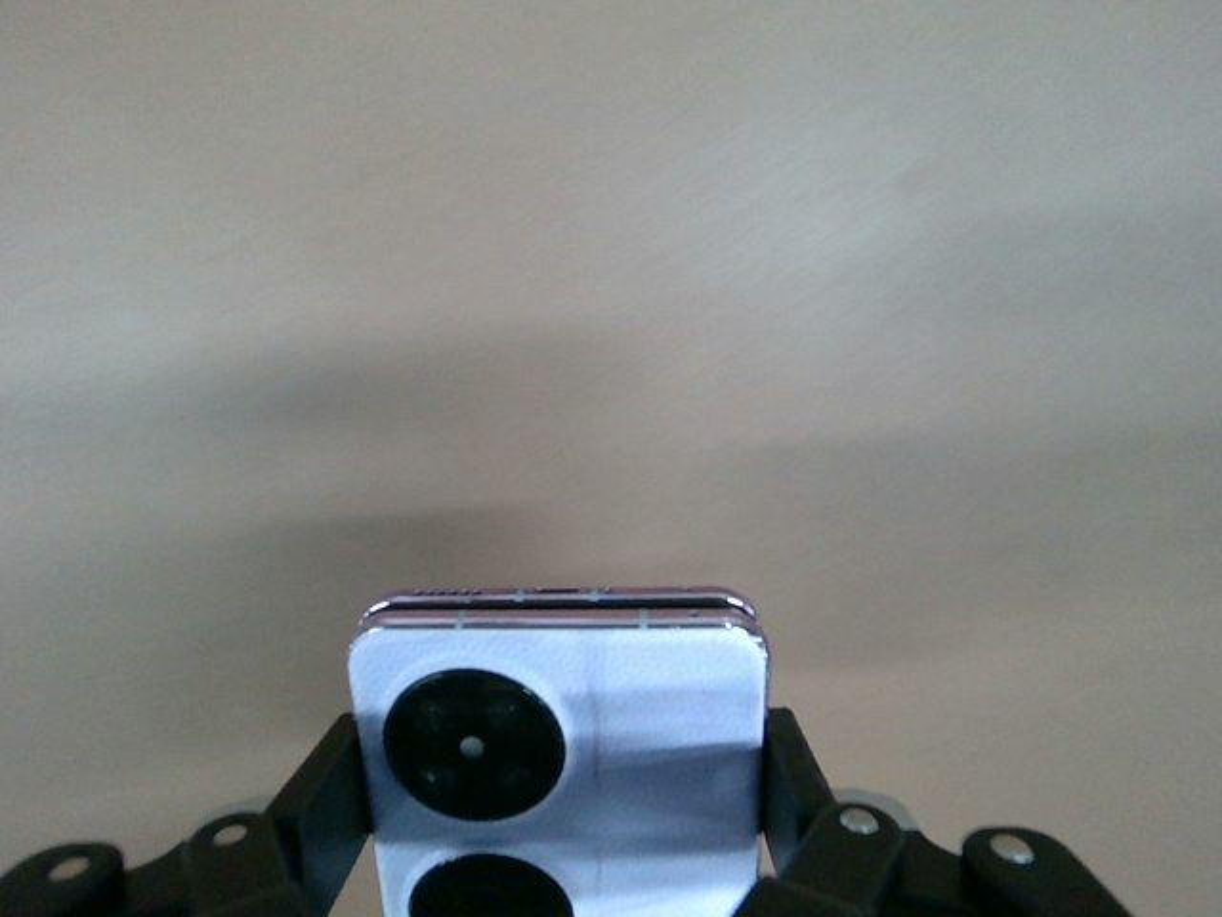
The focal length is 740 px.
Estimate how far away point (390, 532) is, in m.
0.28
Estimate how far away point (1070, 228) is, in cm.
26.6
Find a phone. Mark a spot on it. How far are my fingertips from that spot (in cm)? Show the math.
Where the fingertips would meet: at (567, 730), depth ≈ 16.4 cm
Phone: at (562, 740), depth ≈ 13.4 cm
Ahead = object depth - fingertip depth = 13.4 - 16.4 = -3.0 cm
Right of the fingertips ≈ 0.1 cm
Down from the fingertips ≈ -0.9 cm
Distance = sqrt(ahead^2 + right^2 + down^2) = sqrt((-3.0)^2 + 0.1^2 + (-0.9)^2) = 3.1 cm
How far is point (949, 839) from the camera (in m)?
0.32
